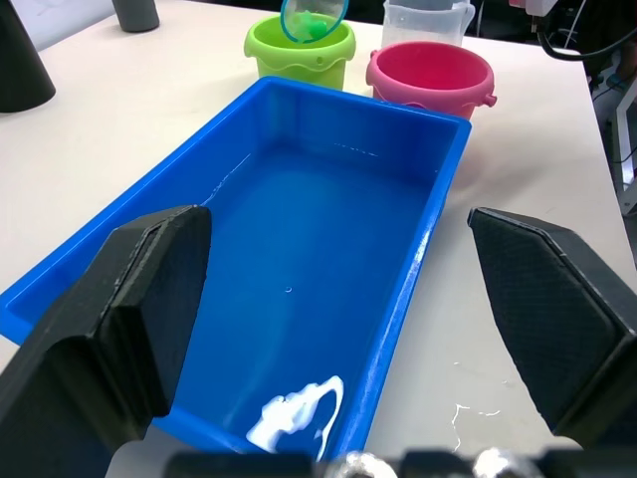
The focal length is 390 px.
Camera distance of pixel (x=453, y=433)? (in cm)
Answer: 20.9 cm
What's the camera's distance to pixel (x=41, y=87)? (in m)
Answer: 0.482 m
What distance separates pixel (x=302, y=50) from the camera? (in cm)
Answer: 37.7 cm
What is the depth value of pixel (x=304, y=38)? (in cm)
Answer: 40.8 cm
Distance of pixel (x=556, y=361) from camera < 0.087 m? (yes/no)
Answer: yes
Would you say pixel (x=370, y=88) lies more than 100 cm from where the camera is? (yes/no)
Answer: no
